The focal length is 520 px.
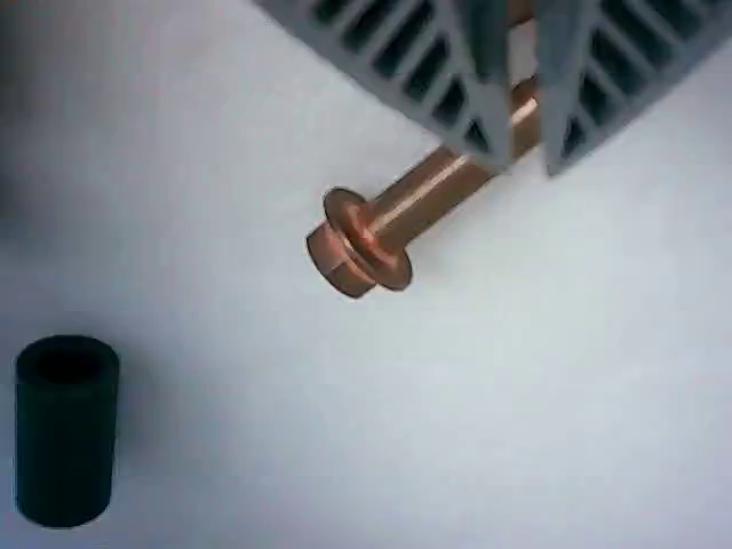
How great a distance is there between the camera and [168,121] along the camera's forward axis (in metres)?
0.241

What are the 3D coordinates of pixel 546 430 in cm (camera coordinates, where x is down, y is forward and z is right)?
(5.6, 18.8, 6.6)

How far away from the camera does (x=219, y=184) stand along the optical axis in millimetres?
231

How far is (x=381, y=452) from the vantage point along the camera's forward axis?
18.2cm

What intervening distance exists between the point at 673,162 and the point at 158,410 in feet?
0.814

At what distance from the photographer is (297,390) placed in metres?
0.190

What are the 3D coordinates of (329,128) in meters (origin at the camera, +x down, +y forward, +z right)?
(-0.071, 0.248, -0.017)

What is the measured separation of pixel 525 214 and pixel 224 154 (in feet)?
0.455

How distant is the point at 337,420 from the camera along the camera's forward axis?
7.32 inches

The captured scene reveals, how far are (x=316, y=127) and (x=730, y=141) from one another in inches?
7.89

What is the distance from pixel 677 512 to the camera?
0.583ft

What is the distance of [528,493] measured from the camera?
17.8 centimetres

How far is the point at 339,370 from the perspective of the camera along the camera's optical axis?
0.637 ft

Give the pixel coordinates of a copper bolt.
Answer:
[378,229]

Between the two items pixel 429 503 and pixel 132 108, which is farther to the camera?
pixel 132 108

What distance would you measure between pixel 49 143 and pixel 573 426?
24.9 cm

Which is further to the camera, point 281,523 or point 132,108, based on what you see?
point 132,108
